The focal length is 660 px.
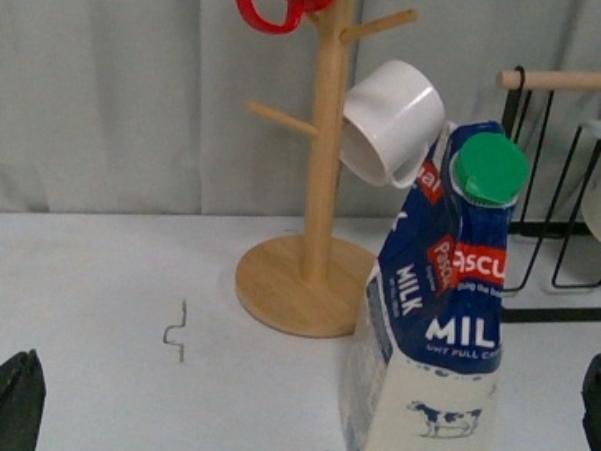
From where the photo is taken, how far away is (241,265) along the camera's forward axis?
0.539 metres

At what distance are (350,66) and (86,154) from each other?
0.235m

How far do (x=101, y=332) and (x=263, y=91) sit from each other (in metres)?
0.226

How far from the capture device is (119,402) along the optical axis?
423mm

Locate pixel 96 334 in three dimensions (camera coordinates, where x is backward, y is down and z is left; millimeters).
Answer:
(-475, 80, 150)

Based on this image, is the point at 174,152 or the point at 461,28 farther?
the point at 174,152

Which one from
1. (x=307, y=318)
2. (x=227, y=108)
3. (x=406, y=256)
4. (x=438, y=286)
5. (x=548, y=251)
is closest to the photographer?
(x=438, y=286)

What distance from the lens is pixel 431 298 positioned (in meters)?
0.319

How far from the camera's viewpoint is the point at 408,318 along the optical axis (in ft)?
1.069

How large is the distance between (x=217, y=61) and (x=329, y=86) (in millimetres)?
116

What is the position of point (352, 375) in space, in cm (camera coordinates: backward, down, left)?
(-40.7, 9.2, -3.1)

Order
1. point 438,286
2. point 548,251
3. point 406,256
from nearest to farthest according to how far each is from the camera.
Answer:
point 438,286 → point 406,256 → point 548,251

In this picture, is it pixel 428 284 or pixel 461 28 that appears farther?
pixel 461 28

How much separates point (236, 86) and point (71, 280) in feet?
0.681

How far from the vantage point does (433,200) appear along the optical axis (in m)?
0.347

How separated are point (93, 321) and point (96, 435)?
0.363 feet

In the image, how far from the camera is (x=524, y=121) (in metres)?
0.547

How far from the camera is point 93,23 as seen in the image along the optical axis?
0.483 meters

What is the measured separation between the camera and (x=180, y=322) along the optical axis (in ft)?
1.623

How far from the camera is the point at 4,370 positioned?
0.088 meters

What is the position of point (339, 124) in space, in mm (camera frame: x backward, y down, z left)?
(-455, -69, -26)

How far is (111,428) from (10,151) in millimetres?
278

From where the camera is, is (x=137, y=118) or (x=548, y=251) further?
(x=548, y=251)
